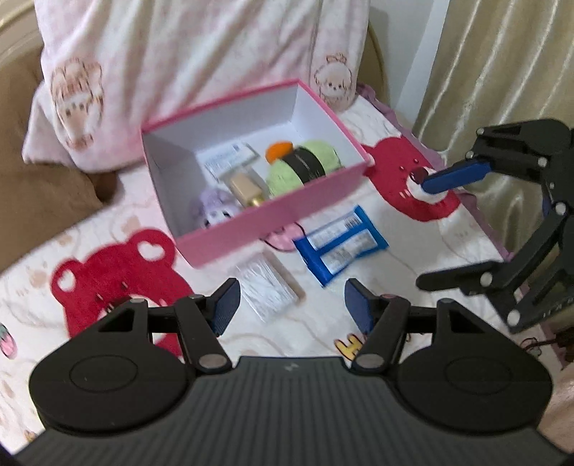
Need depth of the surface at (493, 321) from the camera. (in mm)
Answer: 356
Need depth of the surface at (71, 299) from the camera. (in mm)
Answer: 305
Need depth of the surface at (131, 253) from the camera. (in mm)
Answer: 357
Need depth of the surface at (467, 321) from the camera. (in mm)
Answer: 73
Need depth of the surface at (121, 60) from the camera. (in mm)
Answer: 271
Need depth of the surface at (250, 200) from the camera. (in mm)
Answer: 397
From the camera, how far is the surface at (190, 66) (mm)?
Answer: 348
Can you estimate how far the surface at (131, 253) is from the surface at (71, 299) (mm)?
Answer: 136
